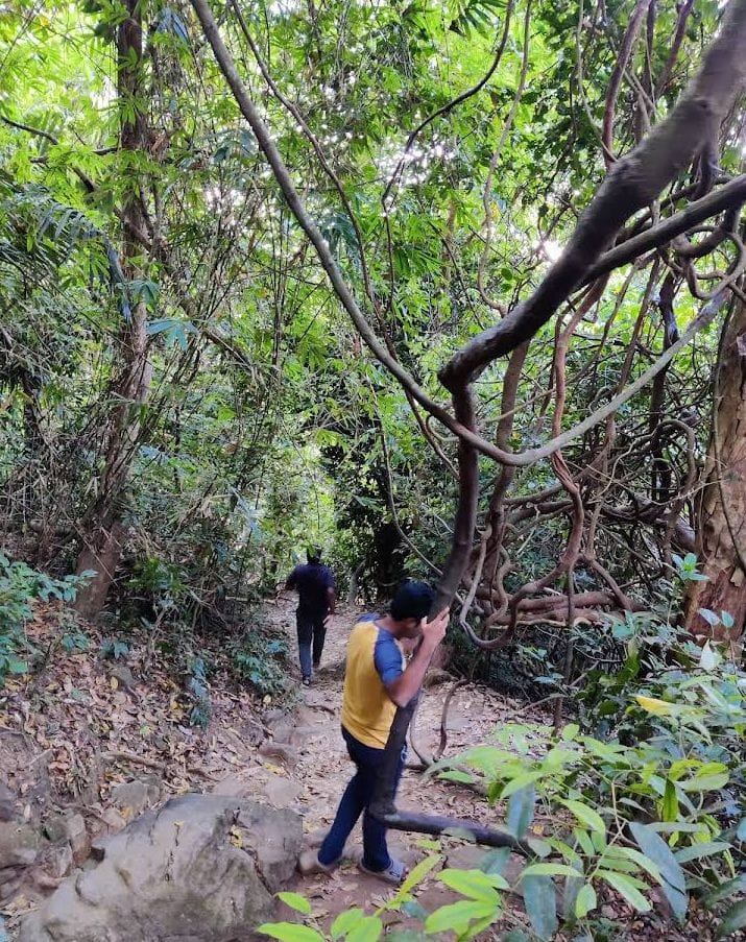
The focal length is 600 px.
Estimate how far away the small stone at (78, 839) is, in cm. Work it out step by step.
Edges: (72, 814), (84, 861)
Real span ≈ 25.6 cm
Span in pixels = √((84 − 72)² + (861 − 814)²) = 49 px
Depth = focal length × real span / span in pixels = 600 × 25.6 / 49 = 313.5 cm
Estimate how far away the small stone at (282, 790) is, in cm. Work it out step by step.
Edges: (262, 792), (301, 792)
Real span ≈ 26.3 cm
Span in pixels = 301 − 262 = 39 px
Depth = focal length × real span / span in pixels = 600 × 26.3 / 39 = 404.6 cm
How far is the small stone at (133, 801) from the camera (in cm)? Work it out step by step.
Edges: (112, 798), (150, 799)
Real span ≈ 22.5 cm
Span in pixels = √((150 − 112)² + (799 − 798)²) = 38 px
Depth = focal length × real span / span in pixels = 600 × 22.5 / 38 = 355.3 cm
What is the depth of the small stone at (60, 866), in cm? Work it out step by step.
Edges: (62, 845), (54, 888)
Real span ≈ 22.1 cm
Span in pixels = √((62 − 54)² + (888 − 845)²) = 44 px
Depth = focal length × real span / span in pixels = 600 × 22.1 / 44 = 301.4 cm
